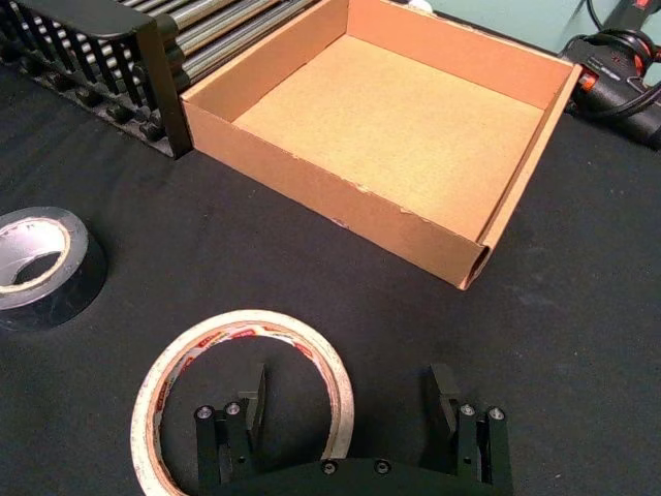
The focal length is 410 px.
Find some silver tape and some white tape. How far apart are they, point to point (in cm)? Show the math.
Silver tape: pixel (65, 296), depth ≈ 19.0 cm
White tape: pixel (240, 326), depth ≈ 20.1 cm
Difference across the image ≈ 8.2 cm
Depth difference = 20.1 - 19.0 = 1.1 cm
Total distance = sqrt(difference across the image^2 + depth difference^2) = sqrt(8.2^2 + 1.1^2) = 8.3 cm
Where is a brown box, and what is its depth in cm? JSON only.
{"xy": [311, 197], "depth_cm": 24.1}
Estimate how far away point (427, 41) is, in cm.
33.7
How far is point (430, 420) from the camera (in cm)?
18.3
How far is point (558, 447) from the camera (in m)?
0.179
